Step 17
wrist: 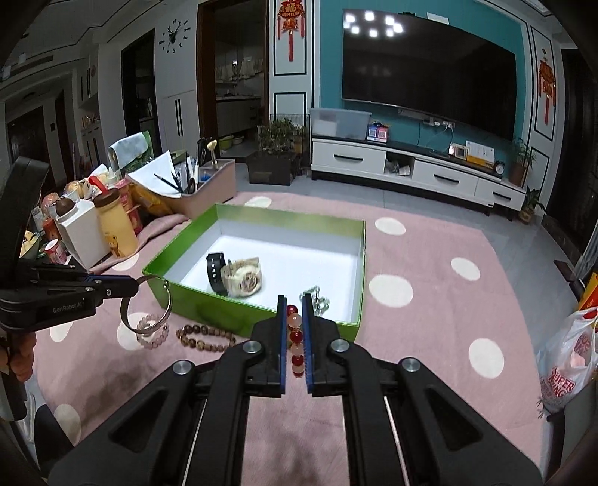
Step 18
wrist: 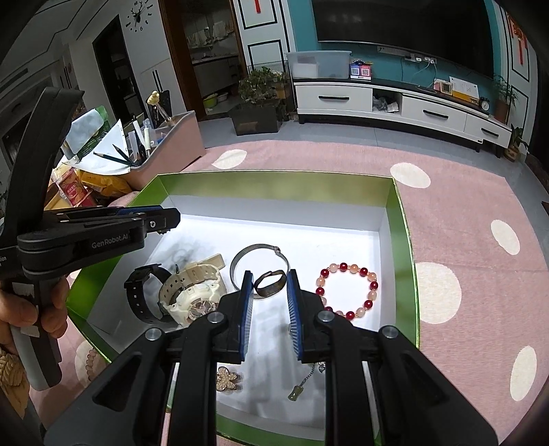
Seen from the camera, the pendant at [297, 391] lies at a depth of 120 mm.
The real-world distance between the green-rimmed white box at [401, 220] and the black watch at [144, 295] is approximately 212 mm.
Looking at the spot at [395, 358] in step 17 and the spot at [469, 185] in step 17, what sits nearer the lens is the spot at [395, 358] in step 17.
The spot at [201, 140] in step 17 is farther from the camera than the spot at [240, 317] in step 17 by 293 mm.
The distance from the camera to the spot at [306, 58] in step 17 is 1589 mm.
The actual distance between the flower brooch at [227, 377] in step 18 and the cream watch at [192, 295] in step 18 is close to 72 mm.
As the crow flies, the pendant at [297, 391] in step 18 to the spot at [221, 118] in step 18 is 2536 mm.
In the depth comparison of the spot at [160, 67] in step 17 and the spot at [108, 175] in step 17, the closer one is the spot at [108, 175] in step 17.
